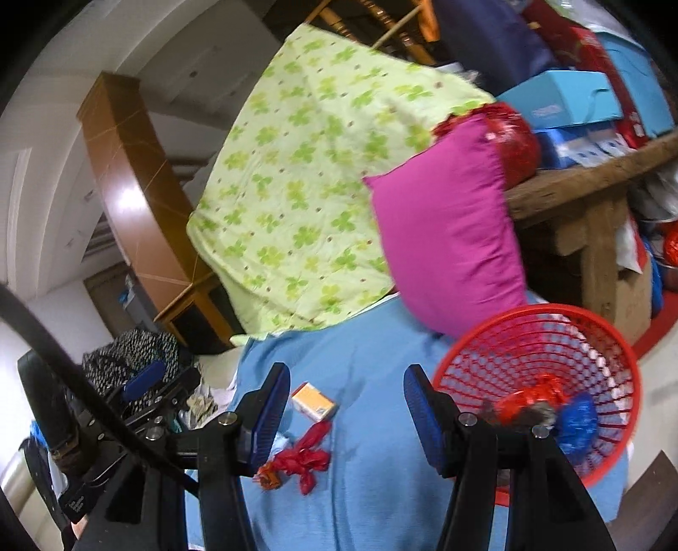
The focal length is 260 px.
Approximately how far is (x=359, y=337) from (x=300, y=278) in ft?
1.630

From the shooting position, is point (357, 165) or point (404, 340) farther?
point (357, 165)

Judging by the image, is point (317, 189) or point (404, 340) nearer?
point (404, 340)

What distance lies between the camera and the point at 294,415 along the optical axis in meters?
0.575

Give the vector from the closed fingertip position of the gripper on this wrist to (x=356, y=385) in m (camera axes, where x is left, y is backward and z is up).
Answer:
(-0.028, -0.418, -0.154)

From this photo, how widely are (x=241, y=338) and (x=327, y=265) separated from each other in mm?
515

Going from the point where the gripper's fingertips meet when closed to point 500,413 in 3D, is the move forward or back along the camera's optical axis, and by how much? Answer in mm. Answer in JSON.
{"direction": "forward", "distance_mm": 129}

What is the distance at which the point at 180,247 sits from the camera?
3.755 feet

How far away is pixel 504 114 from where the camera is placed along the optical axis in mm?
294

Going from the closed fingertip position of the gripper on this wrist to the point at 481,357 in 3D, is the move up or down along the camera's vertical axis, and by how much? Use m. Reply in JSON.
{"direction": "down", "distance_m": 0.040}

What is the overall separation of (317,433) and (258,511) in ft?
0.668

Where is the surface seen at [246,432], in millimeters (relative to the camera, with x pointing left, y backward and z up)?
(32, -74, -44)

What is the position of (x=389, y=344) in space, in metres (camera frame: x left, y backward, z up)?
(-0.114, -0.627, -0.113)

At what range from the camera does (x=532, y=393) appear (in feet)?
0.835

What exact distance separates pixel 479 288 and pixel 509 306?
5.7 centimetres

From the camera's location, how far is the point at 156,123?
171.8 centimetres

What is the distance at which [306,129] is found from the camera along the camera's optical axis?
984 mm

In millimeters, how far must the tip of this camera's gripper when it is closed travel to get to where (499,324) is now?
252

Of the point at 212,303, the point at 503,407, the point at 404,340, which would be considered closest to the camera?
the point at 503,407

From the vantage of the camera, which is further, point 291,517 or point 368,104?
point 368,104

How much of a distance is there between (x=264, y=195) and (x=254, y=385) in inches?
33.05

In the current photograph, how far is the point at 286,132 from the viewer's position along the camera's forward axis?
100.3 centimetres

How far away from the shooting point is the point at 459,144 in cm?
26.0

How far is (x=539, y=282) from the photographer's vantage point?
681mm

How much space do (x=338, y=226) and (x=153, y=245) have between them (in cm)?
97.4

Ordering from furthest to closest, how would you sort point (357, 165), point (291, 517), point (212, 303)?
1. point (212, 303)
2. point (357, 165)
3. point (291, 517)

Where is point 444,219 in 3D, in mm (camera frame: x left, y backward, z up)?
(-141, -334, 111)
